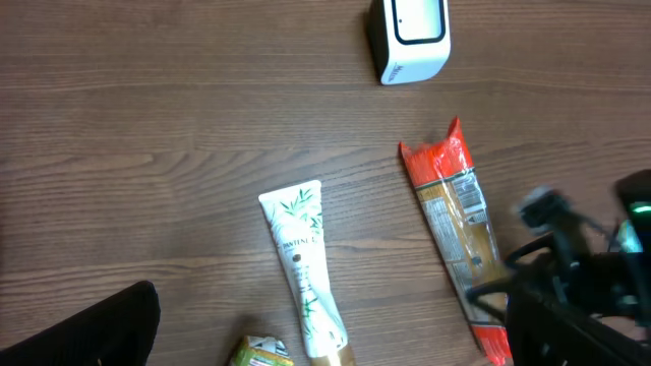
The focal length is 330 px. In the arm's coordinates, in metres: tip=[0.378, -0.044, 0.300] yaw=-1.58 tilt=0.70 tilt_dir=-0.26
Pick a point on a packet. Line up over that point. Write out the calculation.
Packet: pixel (439, 164)
Spot straight below the gripper: (271, 267)
Offset right in the image: about 0.198 m
Offset up in the image: about 0.126 m
Image right, in the arm's axes = (cos(yaw), sin(yaw)) = (cos(-1.58), sin(-1.58)) = (-0.009, -1.000)
Image up, in the arm's axes = (-sin(yaw), cos(yaw)) = (1.000, -0.009)
Move = offset right * image right + offset up * image up = 0.198 * (-0.009, -1.000) + 0.126 * (1.000, -0.009) = (0.124, -0.199) m
Goal = tip + move = (0.378, -0.044) + (0.124, -0.199) = (0.502, -0.243) m
Length of the move = sqrt(0.124^2 + (-0.199)^2) = 0.234 m
Lined up to begin with (within 0.02 m)? 0.234 >= 0.02, so no
